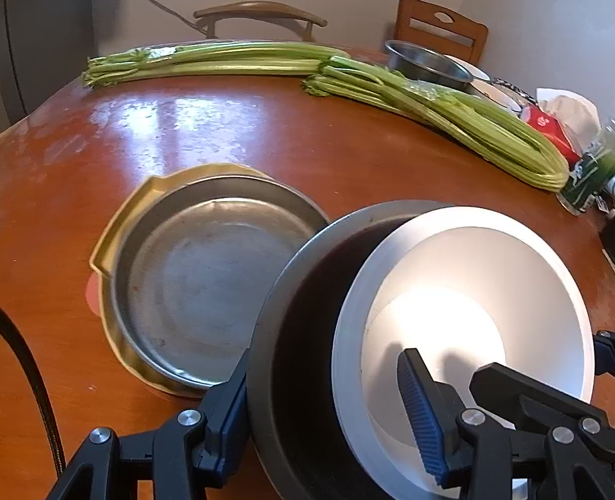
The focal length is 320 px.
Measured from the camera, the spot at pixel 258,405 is 8.8 centimeters away.
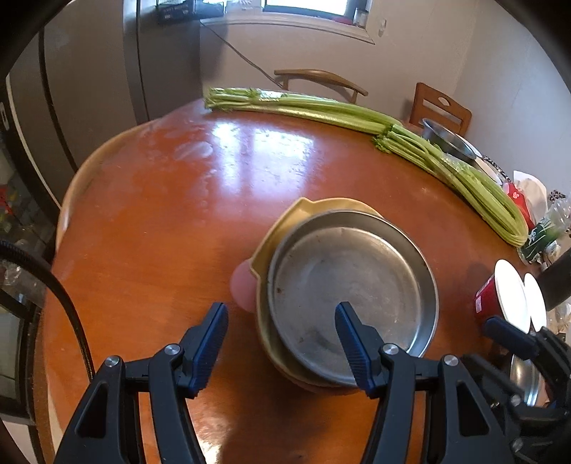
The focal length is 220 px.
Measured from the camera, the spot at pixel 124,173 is 24.8 centimeters away.
